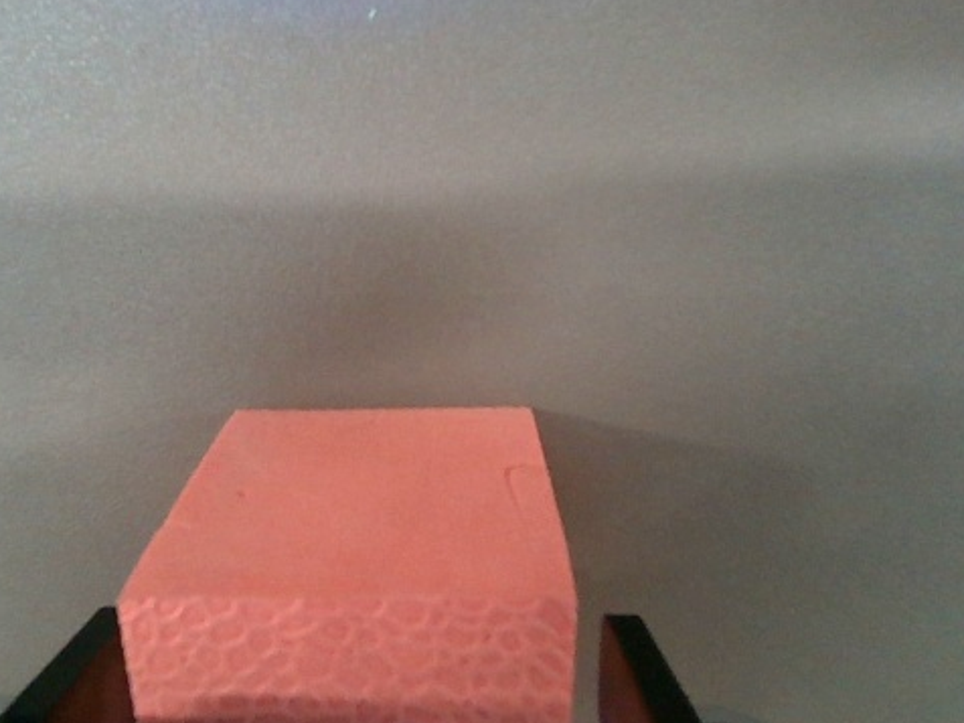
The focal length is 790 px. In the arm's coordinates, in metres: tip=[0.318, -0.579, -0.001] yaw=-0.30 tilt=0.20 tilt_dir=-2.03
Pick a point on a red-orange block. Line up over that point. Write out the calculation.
Red-orange block: at (347, 645)
Going straight down, the gripper lands at: (373, 644)
Offset right in the image ≈ 0.004 m
Offset up in the image ≈ 0.042 m
Image right, in the arm's axes = (cos(yaw), sin(yaw)) = (cos(-0.30), sin(-0.30)) = (0.955, -0.296)
Image up, in the arm's axes = (-sin(yaw), cos(yaw)) = (0.296, 0.955)
Move = offset right × image right + offset up × image up = 0.004 × (0.955, -0.296) + 0.042 × (0.296, 0.955) = (0.016, 0.039) m
New position = tip + move = (0.318, -0.579) + (0.016, 0.039) = (0.334, -0.540) m
Distance to move = √(0.016² + 0.039²) = 0.042 m
Lined up already (within 0.02 m)? 0.042 ≥ 0.02, so no
